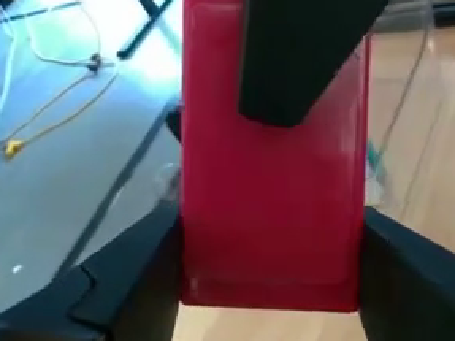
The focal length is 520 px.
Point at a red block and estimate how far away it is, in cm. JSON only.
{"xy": [271, 187], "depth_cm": 9.7}
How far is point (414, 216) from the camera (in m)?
0.405
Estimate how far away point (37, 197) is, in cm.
242.5
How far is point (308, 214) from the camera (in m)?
0.095
